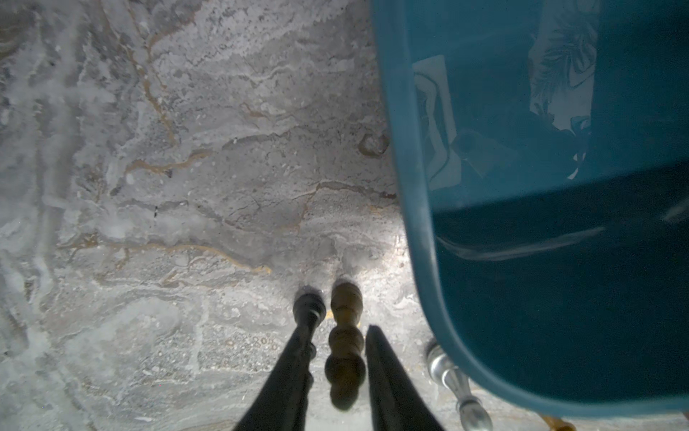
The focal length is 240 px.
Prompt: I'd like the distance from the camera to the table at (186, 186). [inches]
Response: 4.8 inches

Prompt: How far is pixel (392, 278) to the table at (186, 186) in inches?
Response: 4.6 inches

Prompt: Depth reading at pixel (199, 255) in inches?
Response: 5.2 inches

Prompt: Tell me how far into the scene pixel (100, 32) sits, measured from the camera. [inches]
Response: 4.2 inches

